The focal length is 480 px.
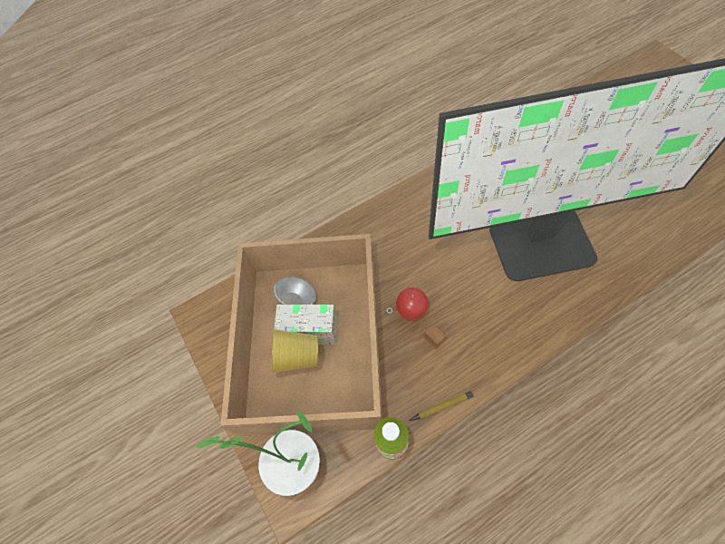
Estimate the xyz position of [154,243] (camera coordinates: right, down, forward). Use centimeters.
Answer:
(-92.1, -12.6, 213.2)

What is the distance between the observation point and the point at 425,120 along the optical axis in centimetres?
236.0

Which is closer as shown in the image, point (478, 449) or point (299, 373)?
point (299, 373)

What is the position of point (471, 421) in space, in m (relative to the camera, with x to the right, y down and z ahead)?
(0.381, 0.520, 1.680)

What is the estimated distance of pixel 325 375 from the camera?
105.2 cm

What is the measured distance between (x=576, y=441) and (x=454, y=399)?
0.878 metres

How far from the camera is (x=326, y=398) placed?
1.028 m

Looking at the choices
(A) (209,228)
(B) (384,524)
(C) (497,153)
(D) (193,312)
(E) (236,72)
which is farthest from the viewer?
(E) (236,72)

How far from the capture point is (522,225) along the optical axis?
1187mm

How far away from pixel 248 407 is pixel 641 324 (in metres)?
1.499

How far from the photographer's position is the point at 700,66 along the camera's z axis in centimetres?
74.2

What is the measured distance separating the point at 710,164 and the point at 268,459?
1.288 meters

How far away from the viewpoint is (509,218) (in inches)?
40.52

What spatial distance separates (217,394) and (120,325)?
1123 mm

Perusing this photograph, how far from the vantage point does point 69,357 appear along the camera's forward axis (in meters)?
1.904

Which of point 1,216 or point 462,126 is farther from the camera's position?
point 1,216

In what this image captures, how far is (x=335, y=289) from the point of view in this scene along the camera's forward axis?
1.149m
